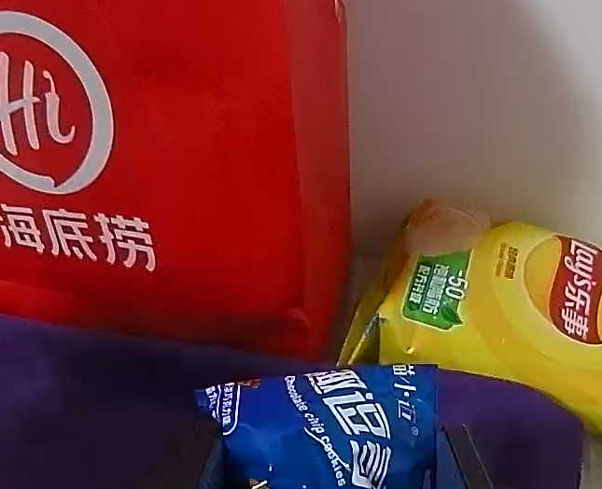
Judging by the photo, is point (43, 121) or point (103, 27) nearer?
point (103, 27)

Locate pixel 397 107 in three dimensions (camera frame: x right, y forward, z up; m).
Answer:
(0.050, 0.299, 0.073)

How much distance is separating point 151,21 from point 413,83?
0.160 meters

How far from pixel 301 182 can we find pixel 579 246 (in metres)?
0.170

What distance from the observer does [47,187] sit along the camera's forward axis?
0.758 feet

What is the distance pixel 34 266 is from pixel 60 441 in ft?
0.290

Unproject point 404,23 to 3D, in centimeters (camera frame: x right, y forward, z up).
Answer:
(5.0, 27.0, 11.1)

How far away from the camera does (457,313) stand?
25.6cm

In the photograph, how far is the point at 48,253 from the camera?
0.259 metres

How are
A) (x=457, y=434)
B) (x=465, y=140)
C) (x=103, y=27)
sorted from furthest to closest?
(x=465, y=140)
(x=103, y=27)
(x=457, y=434)

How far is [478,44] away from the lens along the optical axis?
0.268 meters

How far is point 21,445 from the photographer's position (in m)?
0.255

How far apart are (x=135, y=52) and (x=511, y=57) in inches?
7.34

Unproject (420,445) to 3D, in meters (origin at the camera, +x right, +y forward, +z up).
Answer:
(0.022, 0.102, -0.038)

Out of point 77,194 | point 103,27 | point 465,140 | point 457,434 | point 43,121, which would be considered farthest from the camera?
point 465,140

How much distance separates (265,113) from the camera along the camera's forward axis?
0.597ft

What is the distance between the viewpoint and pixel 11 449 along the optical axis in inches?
9.98

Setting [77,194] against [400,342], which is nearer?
[77,194]

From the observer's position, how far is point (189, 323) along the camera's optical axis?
0.849ft

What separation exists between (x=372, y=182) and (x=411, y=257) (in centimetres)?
6.5

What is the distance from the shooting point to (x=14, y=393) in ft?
0.904

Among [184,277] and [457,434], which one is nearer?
[457,434]

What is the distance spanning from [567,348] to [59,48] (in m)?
0.248
